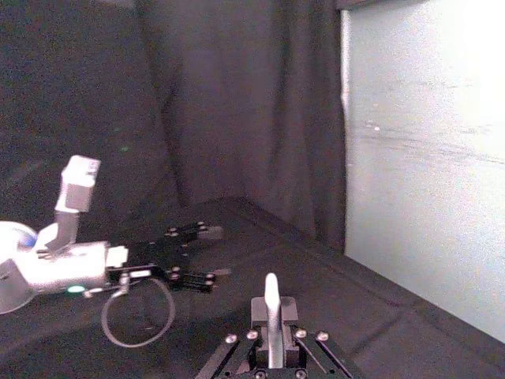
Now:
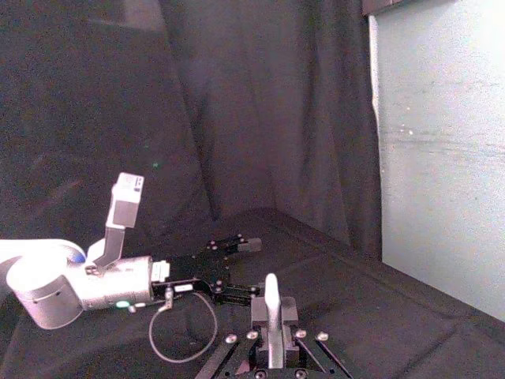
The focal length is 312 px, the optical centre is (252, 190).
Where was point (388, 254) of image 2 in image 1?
[351, 247]
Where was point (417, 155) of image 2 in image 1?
[382, 151]
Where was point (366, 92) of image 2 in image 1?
[336, 87]
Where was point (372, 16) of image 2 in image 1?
[345, 12]
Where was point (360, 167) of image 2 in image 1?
[328, 160]
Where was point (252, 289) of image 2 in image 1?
[209, 276]
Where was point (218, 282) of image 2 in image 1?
[176, 268]
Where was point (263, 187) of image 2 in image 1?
[233, 176]
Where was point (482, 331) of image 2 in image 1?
[424, 317]
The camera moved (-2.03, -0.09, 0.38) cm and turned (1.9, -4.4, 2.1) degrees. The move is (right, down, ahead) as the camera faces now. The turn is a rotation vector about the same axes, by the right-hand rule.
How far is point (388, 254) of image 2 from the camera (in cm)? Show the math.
Same point in image 1: (351, 247)
Lens distortion: small
Without the rotation = (351, 247) rotated by (-1.9, 4.4, -2.1) degrees = (381, 255)
Shift in x = 381 - 388 = -7 px, too small to triangulate
Depth by eye: about 94.7 cm
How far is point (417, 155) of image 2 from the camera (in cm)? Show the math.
Same point in image 1: (382, 151)
Lens distortion: small
Without the rotation = (382, 151) rotated by (-1.9, 4.4, -2.1) degrees = (409, 155)
Shift in x = 409 - 417 = -8 px, too small to triangulate
Depth by eye: about 77.8 cm
